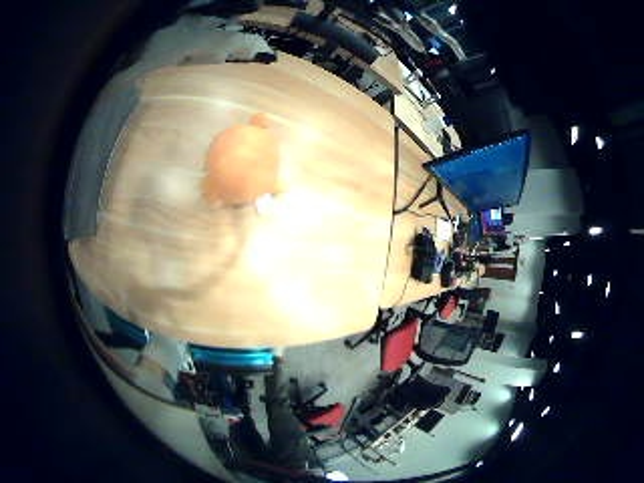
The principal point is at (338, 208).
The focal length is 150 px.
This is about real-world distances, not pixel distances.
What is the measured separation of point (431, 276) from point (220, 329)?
0.749m

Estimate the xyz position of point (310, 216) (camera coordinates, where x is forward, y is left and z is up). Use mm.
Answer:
(309, 56, 5)

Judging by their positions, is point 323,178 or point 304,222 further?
point 323,178

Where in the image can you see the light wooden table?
(302, 252)

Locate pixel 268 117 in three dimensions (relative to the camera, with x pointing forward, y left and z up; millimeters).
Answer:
(263, 146, 215)

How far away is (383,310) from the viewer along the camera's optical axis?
51.87 inches

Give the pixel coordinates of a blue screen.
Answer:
[484,178]

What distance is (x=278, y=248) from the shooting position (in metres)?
0.271

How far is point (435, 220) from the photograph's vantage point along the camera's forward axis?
71.7 centimetres

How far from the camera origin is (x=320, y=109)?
0.329 m

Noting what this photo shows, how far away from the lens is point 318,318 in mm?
305

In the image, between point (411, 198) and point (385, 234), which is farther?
point (411, 198)

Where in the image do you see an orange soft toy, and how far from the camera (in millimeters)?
[246,162], 151 millimeters

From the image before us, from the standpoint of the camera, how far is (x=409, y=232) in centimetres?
56.9

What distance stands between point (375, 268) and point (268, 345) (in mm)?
324

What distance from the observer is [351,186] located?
36.7 centimetres

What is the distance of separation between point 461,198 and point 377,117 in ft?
2.129

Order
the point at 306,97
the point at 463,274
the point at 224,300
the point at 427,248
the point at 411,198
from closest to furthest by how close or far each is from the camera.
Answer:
the point at 224,300, the point at 306,97, the point at 427,248, the point at 411,198, the point at 463,274

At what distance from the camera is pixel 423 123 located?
70.4 cm

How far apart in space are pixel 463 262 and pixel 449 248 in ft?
0.484
